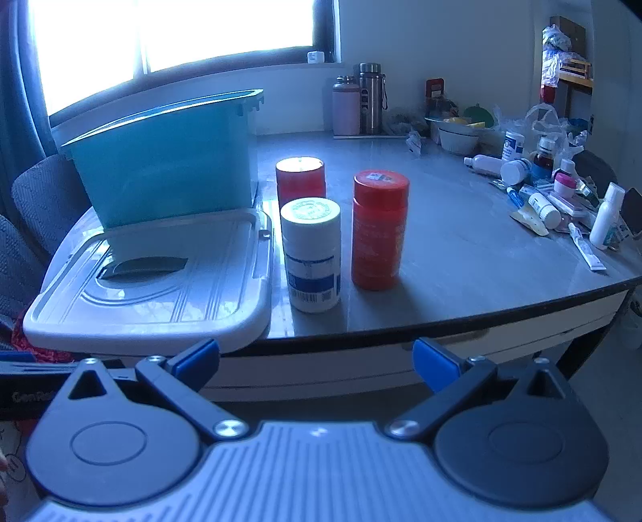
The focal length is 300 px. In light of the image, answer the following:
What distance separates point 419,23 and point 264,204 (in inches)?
34.21

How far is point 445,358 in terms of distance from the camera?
92mm

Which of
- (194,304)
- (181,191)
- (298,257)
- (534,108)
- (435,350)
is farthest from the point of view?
(534,108)

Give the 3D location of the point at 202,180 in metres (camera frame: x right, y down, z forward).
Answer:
(-0.158, -0.118, 0.385)

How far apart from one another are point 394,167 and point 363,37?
0.55 m

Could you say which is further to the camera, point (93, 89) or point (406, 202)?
point (93, 89)

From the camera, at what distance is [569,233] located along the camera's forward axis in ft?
1.20

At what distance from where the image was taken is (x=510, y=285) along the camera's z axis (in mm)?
280

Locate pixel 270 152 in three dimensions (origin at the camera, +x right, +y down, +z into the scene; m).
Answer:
(-0.119, -0.298, 0.745)

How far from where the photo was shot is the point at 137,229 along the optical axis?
1.304ft

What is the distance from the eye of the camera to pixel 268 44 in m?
0.88

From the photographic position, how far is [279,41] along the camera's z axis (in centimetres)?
87.9

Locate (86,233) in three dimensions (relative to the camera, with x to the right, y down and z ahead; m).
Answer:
(-0.450, -0.062, 0.457)

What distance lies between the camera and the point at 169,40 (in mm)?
801

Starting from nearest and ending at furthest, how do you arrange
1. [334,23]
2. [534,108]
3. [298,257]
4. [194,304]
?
[298,257], [194,304], [534,108], [334,23]

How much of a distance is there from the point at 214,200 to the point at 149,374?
373mm

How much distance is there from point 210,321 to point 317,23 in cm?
109.2

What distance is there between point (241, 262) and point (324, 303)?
113 millimetres

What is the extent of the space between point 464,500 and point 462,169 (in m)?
0.69

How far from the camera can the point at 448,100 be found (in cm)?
82.2

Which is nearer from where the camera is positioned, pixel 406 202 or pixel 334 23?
pixel 406 202

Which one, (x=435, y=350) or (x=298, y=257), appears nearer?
(x=435, y=350)

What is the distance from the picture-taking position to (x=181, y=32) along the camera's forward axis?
792 mm
